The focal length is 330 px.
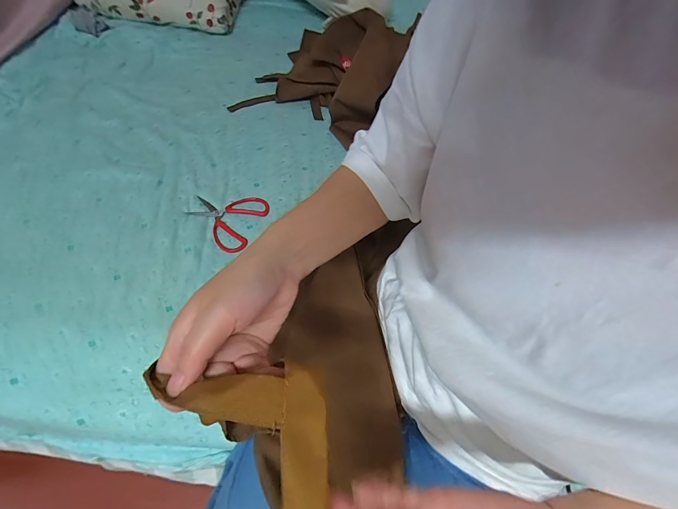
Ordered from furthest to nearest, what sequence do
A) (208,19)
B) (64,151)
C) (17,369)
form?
1. (208,19)
2. (64,151)
3. (17,369)

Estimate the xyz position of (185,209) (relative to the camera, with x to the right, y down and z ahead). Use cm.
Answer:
(-31.5, -9.2, 67.2)

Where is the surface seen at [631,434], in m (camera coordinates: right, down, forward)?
(0.165, 0.101, 0.184)

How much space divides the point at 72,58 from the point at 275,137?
66.8 centimetres

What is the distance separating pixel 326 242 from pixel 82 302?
0.489m

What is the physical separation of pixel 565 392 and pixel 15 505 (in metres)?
1.355

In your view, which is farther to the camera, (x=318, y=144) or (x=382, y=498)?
(x=318, y=144)

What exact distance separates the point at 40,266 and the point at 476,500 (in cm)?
72.7

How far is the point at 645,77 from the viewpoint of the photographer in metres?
0.148

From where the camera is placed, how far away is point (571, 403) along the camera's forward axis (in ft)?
0.740

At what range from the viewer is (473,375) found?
27.5 centimetres

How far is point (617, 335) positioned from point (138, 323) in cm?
60.4

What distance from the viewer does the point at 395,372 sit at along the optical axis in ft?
1.401

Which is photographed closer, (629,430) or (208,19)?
(629,430)

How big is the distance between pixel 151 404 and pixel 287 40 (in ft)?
3.726

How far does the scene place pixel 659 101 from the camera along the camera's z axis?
146 millimetres

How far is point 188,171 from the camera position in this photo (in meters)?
0.731

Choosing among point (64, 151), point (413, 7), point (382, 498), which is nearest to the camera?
point (382, 498)

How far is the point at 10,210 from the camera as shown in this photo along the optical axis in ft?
2.097

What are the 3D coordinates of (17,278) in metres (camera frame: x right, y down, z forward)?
(-0.557, 0.042, 0.565)

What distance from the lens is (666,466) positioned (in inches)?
6.80

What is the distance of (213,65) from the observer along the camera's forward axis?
3.213ft
